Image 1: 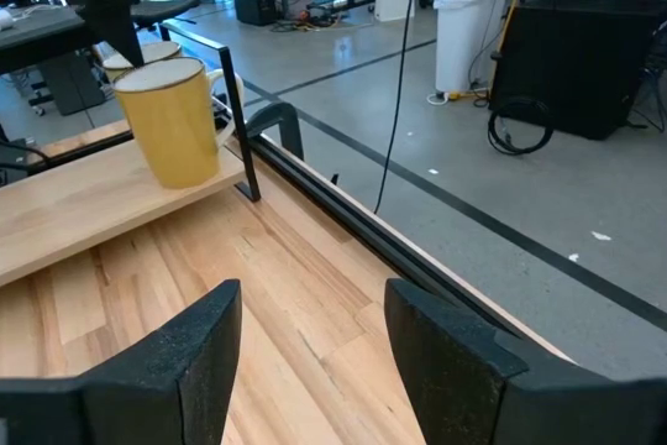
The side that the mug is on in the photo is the left.
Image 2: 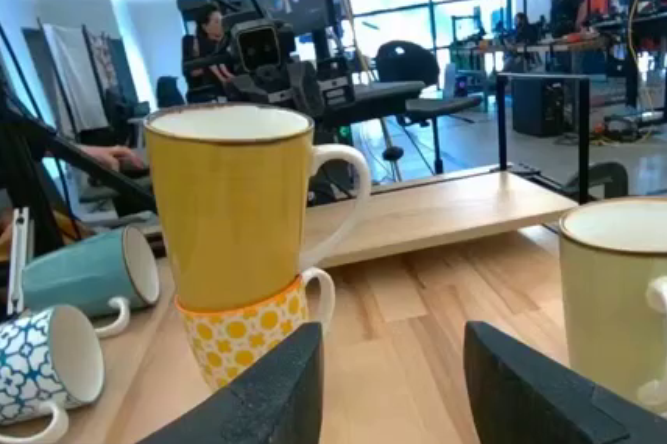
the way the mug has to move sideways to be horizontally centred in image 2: left.
